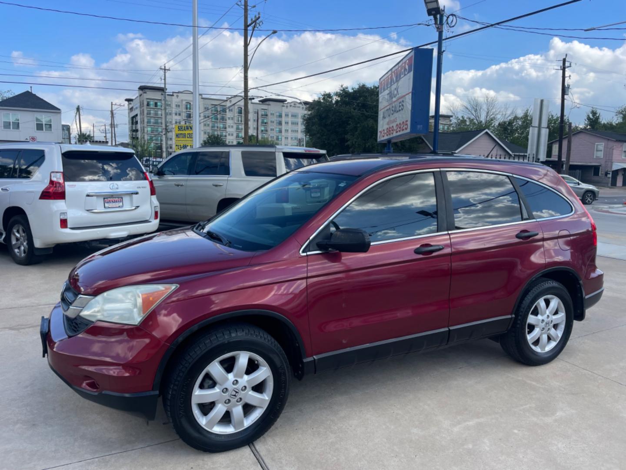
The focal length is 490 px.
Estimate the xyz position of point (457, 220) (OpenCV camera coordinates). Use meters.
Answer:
(1.09, -0.11, 3.71)

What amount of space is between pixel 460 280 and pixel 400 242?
0.58 meters

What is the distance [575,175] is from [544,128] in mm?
48173

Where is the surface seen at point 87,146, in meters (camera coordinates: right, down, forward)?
(-3.28, -1.28, 7.16)

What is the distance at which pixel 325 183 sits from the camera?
12.1 feet

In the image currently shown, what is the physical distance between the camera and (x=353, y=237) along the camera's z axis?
3002 mm

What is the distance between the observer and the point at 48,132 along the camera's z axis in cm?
4766

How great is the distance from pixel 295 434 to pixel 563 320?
8.44 ft

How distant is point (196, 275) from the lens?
2.84 metres

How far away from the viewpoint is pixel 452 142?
43.1m

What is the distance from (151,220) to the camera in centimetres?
778

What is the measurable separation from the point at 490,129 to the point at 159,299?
7167cm

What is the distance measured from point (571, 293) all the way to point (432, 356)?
135cm

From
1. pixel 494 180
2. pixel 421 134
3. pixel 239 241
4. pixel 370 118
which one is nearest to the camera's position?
pixel 239 241

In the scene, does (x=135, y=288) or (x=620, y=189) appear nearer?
(x=135, y=288)

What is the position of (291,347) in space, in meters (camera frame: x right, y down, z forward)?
(-0.14, 0.72, 3.16)

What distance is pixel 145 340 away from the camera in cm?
268

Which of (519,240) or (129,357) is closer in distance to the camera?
(129,357)

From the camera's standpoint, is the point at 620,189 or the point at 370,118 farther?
the point at 620,189

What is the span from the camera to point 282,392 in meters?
3.02

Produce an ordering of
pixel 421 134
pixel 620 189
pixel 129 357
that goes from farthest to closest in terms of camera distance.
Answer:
pixel 620 189, pixel 421 134, pixel 129 357

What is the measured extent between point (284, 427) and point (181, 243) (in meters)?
1.43

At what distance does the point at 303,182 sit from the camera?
3.94 metres
